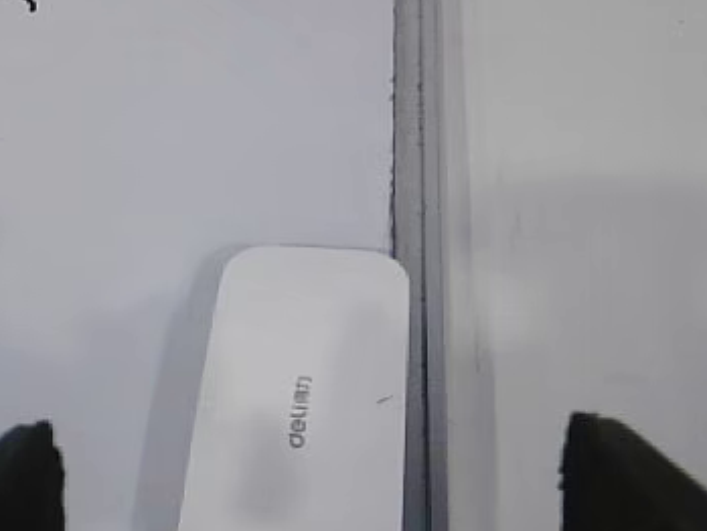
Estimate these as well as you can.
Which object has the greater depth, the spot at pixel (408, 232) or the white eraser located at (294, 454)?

the spot at pixel (408, 232)

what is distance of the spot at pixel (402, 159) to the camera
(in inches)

15.1 in

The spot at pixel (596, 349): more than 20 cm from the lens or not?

yes

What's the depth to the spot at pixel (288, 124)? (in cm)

39.5 cm

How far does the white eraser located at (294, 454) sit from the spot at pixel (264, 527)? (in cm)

2.2 cm

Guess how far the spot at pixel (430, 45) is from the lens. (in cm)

42.1 cm

